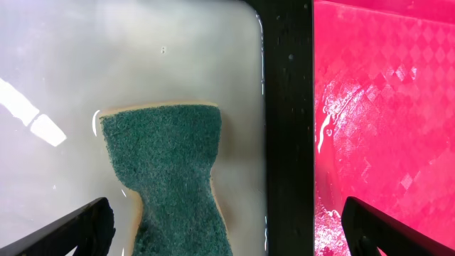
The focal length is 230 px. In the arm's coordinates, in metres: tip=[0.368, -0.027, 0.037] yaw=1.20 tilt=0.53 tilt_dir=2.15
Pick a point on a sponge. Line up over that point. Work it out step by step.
Sponge: pixel (170, 171)
Going straight down, the gripper lands at: (201, 181)
Offset right in the image ≈ -0.020 m
Offset up in the image ≈ 0.014 m
Image right, in the arm's axes = (cos(yaw), sin(yaw)) = (cos(1.20), sin(1.20)) = (0.362, 0.932)
Image up, in the arm's axes = (-sin(yaw), cos(yaw)) = (-0.932, 0.362)
Move = offset right * image right + offset up * image up = -0.020 * (0.362, 0.932) + 0.014 * (-0.932, 0.362) = (-0.020, -0.014) m
New position = tip + move = (0.368, -0.027) + (-0.020, -0.014) = (0.348, -0.041) m
Length of the move = sqrt((-0.020)^2 + (-0.014)^2) = 0.024 m
Lined up before the move (within 0.02 m)? 0.024 >= 0.02, so no
